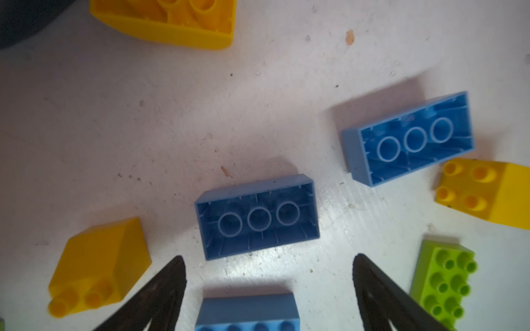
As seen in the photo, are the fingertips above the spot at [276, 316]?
Yes.

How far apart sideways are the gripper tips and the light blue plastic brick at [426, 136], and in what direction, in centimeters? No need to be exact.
About 9 centimeters right, I think.

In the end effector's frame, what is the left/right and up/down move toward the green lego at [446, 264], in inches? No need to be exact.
It's 5 inches right and 1 inch down.

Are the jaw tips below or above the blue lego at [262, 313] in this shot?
The jaw tips appear above the blue lego at [262, 313] in the shot.

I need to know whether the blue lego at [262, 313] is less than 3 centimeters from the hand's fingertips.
no

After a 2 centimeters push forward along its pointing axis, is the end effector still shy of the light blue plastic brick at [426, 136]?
yes

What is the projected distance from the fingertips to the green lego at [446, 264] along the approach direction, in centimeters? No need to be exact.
Close to 2 centimeters.

